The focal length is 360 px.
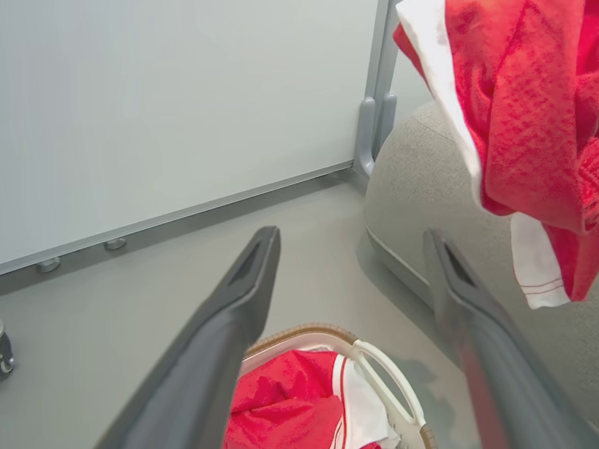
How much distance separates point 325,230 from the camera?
0.790 m

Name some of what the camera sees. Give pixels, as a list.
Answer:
- white side handle (384,366)

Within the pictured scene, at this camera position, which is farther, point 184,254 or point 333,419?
point 184,254

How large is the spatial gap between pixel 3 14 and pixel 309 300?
0.568m

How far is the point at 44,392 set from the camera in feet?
1.714

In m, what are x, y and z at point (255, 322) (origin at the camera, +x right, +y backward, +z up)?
(-0.010, -0.087, -0.023)

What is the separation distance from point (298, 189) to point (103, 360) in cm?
54.1

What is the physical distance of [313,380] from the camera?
413 mm

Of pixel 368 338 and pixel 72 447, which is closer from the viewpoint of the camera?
pixel 72 447

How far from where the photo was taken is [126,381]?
53.5cm

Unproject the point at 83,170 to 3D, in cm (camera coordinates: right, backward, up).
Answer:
(-32.8, -57.3, 8.3)

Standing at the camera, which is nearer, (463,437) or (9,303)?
(463,437)

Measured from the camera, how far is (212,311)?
0.257 ft

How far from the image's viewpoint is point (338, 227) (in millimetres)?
799

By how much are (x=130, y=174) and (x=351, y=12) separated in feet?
1.604

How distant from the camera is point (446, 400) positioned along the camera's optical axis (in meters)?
0.511

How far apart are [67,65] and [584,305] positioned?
688 mm

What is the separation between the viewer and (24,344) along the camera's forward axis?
22.68 inches
